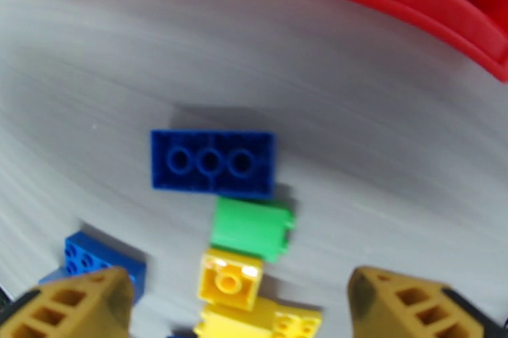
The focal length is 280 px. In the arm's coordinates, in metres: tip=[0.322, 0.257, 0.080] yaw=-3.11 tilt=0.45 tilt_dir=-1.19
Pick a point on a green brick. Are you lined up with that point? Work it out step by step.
Green brick: pixel (253, 229)
Going straight down, the gripper lands at: (265, 234)
Gap right in the image ≈ -0.007 m
Gap up in the image ≈ 0.003 m
Image right, in the arm's axes = (cos(yaw), sin(yaw)) = (cos(-3.11), sin(-3.11)) = (-1.000, -0.032)
Image up, in the arm's axes = (-sin(yaw), cos(yaw)) = (0.032, -1.000)
Move = gap right * image right + gap up * image up = -0.007 * (-1.000, -0.032) + 0.003 * (0.032, -1.000) = (0.007, -0.003) m
New position = tip + move = (0.322, 0.257) + (0.007, -0.003) = (0.329, 0.254) m
Length of the move = sqrt(0.007^2 + (-0.003)^2) = 0.008 m
Lined up (within 0.02 m)? 0.008 < 0.02, so yes
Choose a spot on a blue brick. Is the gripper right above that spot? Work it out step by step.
Blue brick: pixel (212, 162)
Going straight down, the gripper lands at: (265, 234)
Gap right in the image ≈ -0.028 m
Gap up in the image ≈ 0.038 m
Image right, in the arm's axes = (cos(yaw), sin(yaw)) = (cos(-3.11), sin(-3.11)) = (-1.000, -0.032)
Image up, in the arm's axes = (-sin(yaw), cos(yaw)) = (0.032, -1.000)
Move = gap right * image right + gap up * image up = -0.028 * (-1.000, -0.032) + 0.038 * (0.032, -1.000) = (0.029, -0.037) m
New position = tip + move = (0.322, 0.257) + (0.029, -0.037) = (0.351, 0.220) m
Length of the move = sqrt(0.029^2 + (-0.037)^2) = 0.047 m
Lined up (within 0.02 m)? 0.047 >= 0.02, so no
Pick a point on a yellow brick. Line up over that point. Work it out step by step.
Yellow brick: pixel (229, 280)
Going straight down, the gripper lands at: (265, 234)
Gap right in the image ≈ -0.020 m
Gap up in the image ≈ -0.029 m
Image right, in the arm's axes = (cos(yaw), sin(yaw)) = (cos(-3.11), sin(-3.11)) = (-1.000, -0.032)
Image up, in the arm's axes = (-sin(yaw), cos(yaw)) = (0.032, -1.000)
Move = gap right * image right + gap up * image up = -0.020 * (-1.000, -0.032) + (-0.029) * (0.032, -1.000) = (0.019, 0.030) m
New position = tip + move = (0.322, 0.257) + (0.019, 0.030) = (0.341, 0.287) m
Length of the move = sqrt(0.019^2 + 0.030^2) = 0.036 m
Lined up before the move (within 0.02 m)? 0.036 >= 0.02, so no
